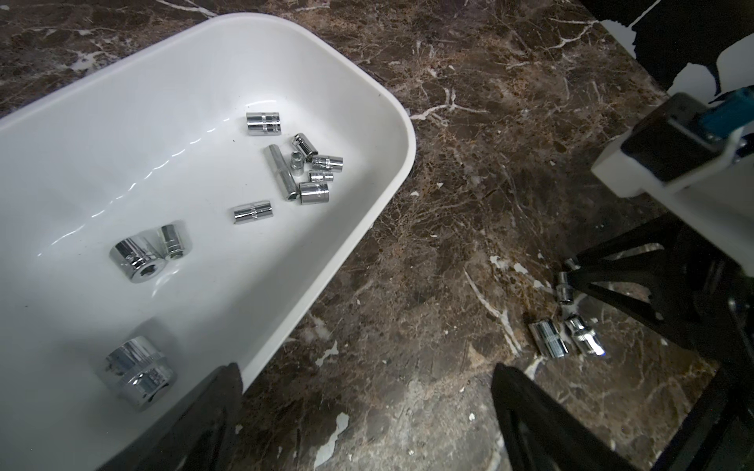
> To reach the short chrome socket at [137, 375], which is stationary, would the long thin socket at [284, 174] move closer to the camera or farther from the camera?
Closer.
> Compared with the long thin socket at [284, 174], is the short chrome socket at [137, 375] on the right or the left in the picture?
Left.
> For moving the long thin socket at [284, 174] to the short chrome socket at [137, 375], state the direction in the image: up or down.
Down.
